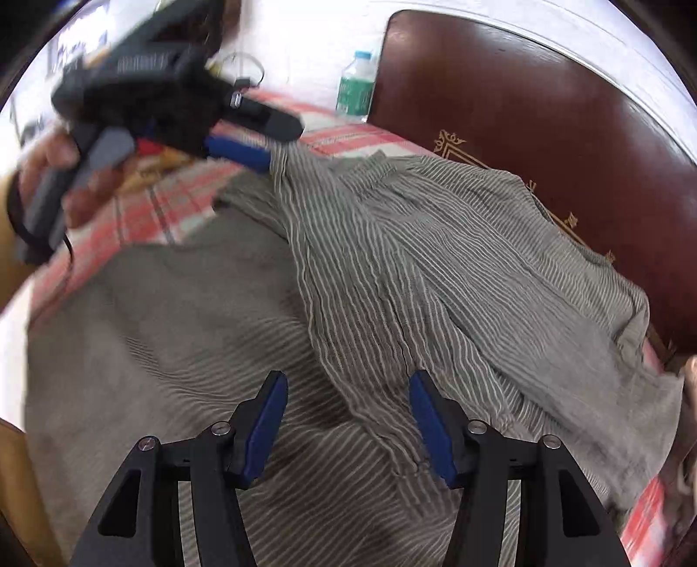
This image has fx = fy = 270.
the spot at (475,256) distance from the spot at (480,330) (centimeters) = 6.6
estimated depth of the spot at (480,330) (centimeters) = 14.6
estimated depth of the spot at (375,93) (centimeters) = 37.3
viewer distance to the spot at (251,424) (centimeters) = 7.4
the spot at (454,457) distance to camera (centimeters) = 6.3
the spot at (168,429) distance to camera (centimeters) = 9.4
